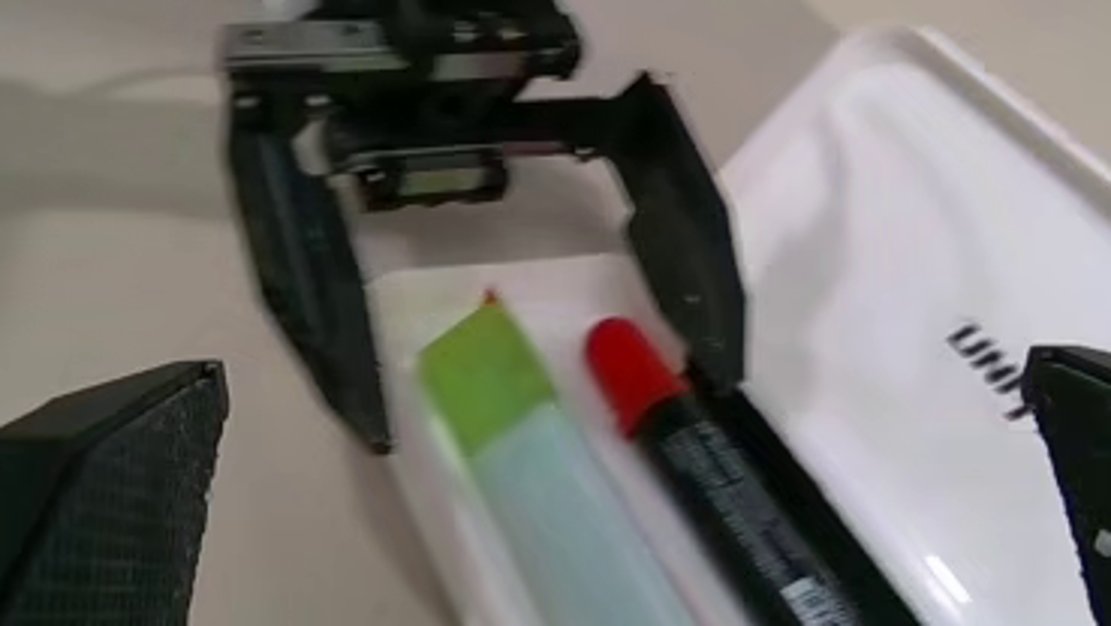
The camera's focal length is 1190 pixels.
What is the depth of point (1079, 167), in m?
0.270
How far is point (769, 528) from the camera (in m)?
0.258
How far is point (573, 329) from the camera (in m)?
0.310
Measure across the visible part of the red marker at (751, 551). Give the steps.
Actual size ≈ 1.8 cm
Endpoints: (724, 571), (791, 524)
Size in the image = √((791 − 724)² + (571 − 524)²) = 82 px
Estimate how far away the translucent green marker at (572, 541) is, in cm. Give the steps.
Actual size ≈ 2.5 cm
Endpoints: (519, 571), (624, 512)
Size in the image = √((624 − 519)² + (571 − 512)²) = 120 px
Depth = focal length × actual size ÷ size in the image = 1190 × 2.5 ÷ 120 = 24.8 cm
